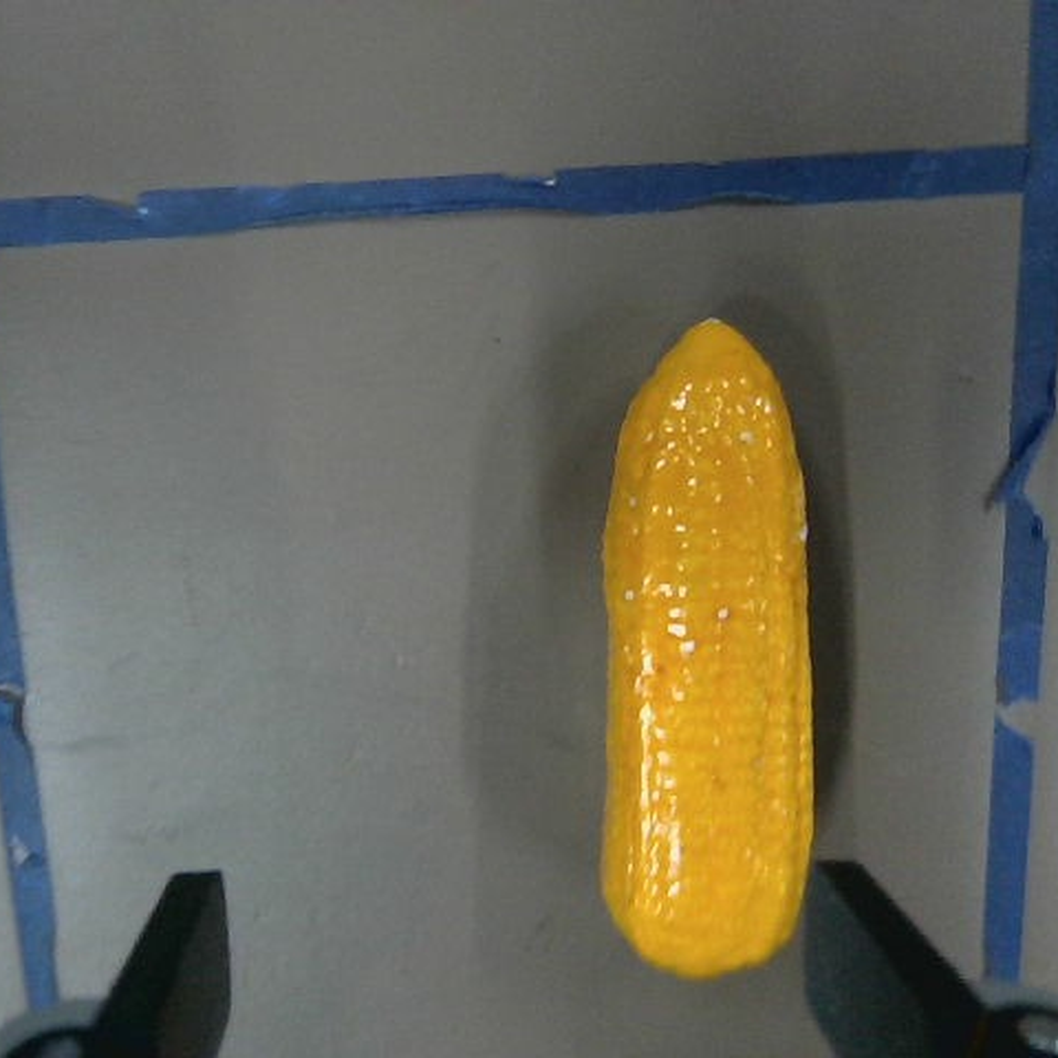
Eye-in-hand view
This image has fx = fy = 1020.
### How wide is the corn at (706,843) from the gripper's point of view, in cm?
Approximately 3.8 cm.

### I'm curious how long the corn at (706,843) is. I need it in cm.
Approximately 13.2 cm.

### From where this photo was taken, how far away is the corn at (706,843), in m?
Approximately 0.201 m.

